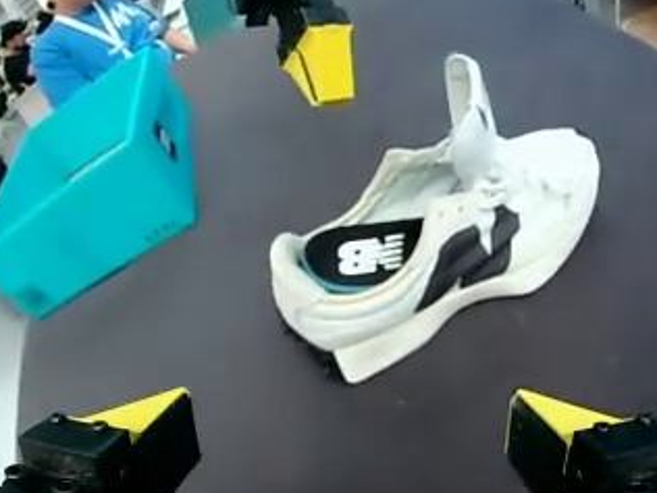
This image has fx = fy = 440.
What's the range from the camera to point <163, 125> in centimeters? Format: JSON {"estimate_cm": 56.0}
Point <331, 127>: how much farther than point <339, 271> in centimeters? Format: JSON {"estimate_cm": 25.8}
Where along the depth axis is point <11, 373>, counting from the camera in centimeters? Format: JSON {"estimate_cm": 51.0}
